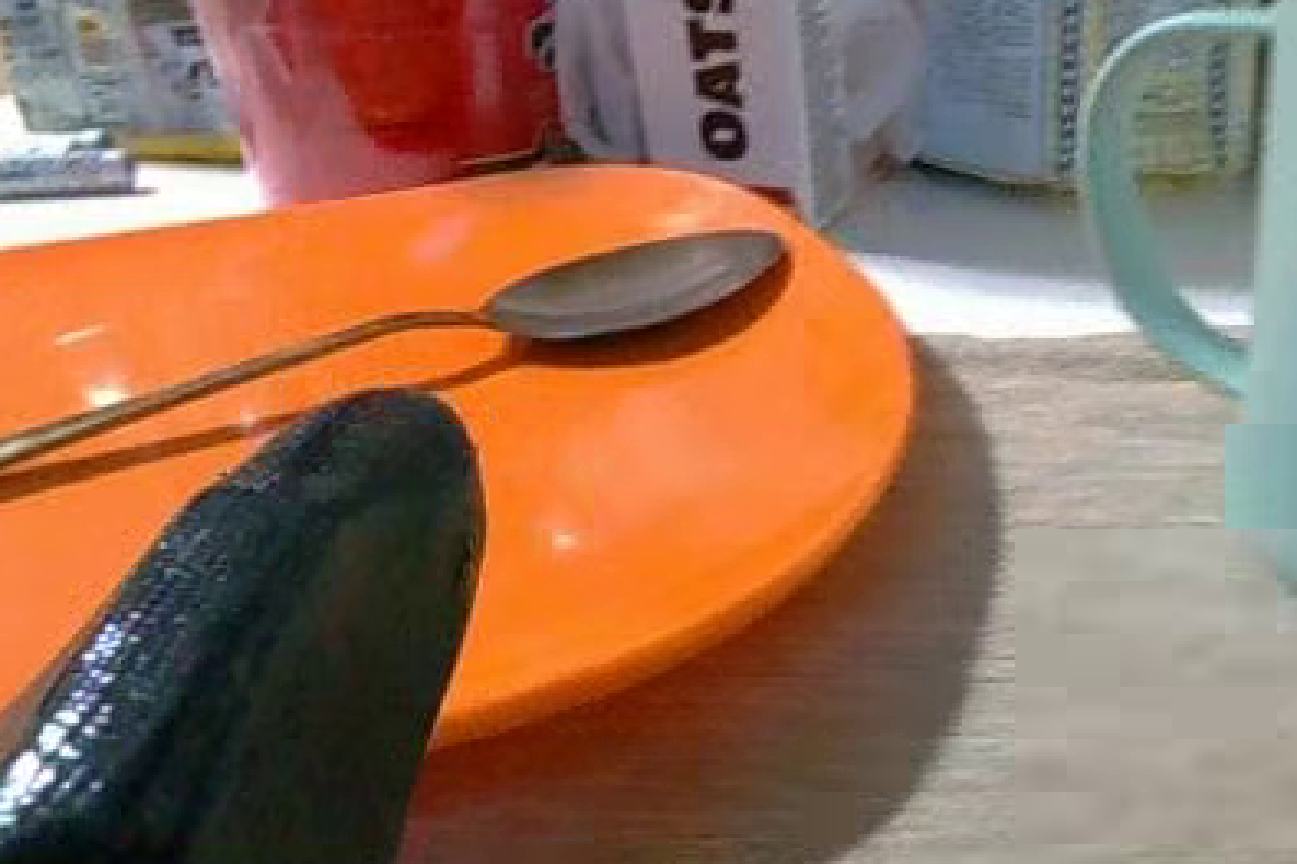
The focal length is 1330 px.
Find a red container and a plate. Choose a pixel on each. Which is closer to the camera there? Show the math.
Red container: at (379, 27), depth ≈ 34.1 cm
Plate: at (697, 510), depth ≈ 17.9 cm
Depths: 17.9 < 34.1
Answer: plate
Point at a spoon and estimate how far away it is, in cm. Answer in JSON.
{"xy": [655, 280], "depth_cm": 25.5}
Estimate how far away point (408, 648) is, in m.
0.084
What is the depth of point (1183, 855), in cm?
12.5
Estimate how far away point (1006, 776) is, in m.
0.137
